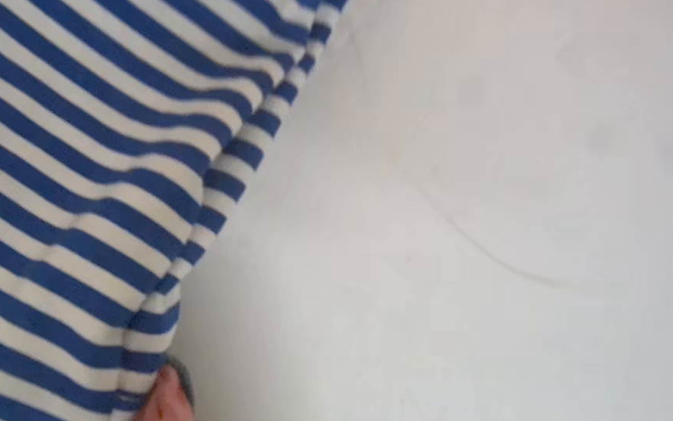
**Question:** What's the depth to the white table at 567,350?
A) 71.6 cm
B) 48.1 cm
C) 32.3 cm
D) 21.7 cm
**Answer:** D

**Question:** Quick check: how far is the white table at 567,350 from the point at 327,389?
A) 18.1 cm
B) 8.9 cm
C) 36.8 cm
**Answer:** B

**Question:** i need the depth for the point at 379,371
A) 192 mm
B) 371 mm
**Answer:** A

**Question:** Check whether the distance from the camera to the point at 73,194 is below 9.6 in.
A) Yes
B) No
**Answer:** A

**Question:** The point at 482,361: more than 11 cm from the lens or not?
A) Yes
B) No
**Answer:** A

